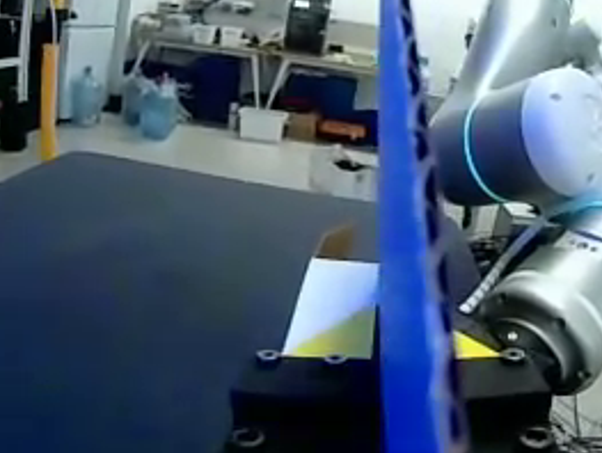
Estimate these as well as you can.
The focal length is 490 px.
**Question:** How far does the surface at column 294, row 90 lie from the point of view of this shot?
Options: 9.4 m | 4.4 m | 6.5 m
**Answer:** 4.4 m

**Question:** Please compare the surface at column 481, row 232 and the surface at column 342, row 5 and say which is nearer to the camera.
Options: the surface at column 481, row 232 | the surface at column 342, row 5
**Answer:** the surface at column 481, row 232

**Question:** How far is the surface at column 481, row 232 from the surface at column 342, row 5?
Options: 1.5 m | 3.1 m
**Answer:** 3.1 m

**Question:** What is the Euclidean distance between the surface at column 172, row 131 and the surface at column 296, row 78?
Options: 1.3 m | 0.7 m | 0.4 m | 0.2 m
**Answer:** 1.3 m

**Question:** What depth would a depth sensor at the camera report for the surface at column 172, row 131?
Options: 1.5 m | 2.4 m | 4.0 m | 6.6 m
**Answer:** 4.0 m

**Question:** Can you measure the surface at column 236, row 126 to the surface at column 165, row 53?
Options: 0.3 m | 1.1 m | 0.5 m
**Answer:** 1.1 m

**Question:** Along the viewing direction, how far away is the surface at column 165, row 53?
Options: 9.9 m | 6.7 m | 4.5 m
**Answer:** 4.5 m

